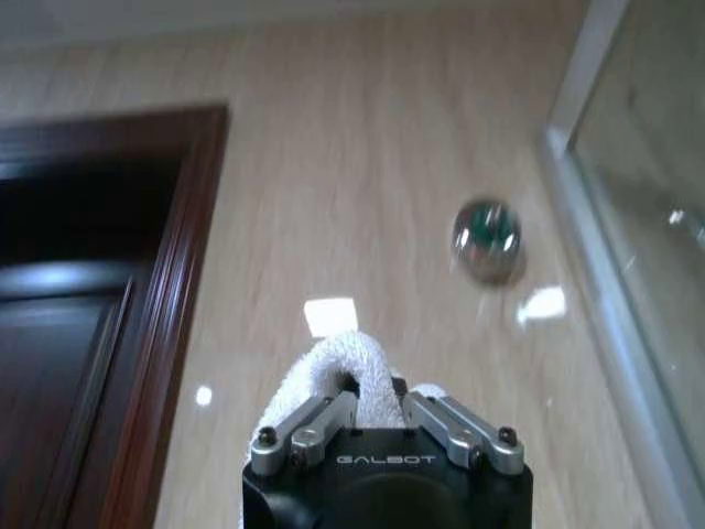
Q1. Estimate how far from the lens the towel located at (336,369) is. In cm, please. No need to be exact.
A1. 18 centimetres

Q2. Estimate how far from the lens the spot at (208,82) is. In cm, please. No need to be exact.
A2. 58 centimetres

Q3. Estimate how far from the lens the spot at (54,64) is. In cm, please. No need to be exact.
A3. 62 centimetres

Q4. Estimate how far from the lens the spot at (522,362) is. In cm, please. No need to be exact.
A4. 37 centimetres

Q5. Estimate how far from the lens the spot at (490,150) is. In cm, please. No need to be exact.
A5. 47 centimetres

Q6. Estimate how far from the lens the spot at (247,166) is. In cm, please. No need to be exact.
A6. 50 centimetres

